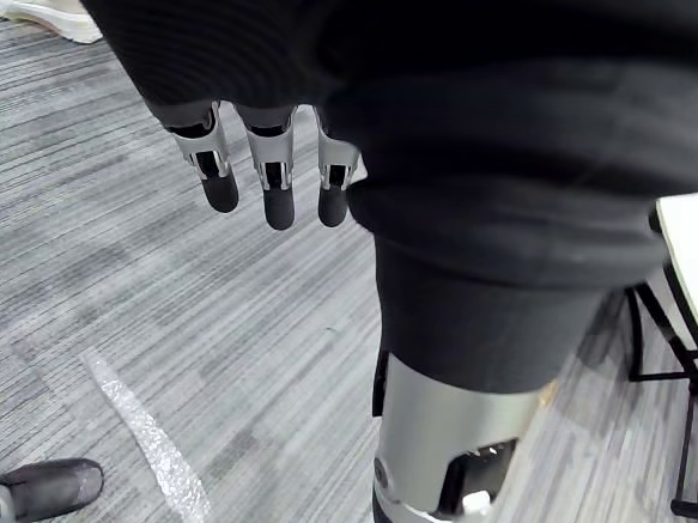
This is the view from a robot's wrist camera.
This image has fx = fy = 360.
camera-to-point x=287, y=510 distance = 582 mm
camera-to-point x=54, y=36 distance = 647 mm
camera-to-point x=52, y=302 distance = 521 mm
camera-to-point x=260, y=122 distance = 140 mm
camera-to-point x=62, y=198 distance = 572 mm
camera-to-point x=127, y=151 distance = 641 mm
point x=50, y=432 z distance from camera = 475 mm
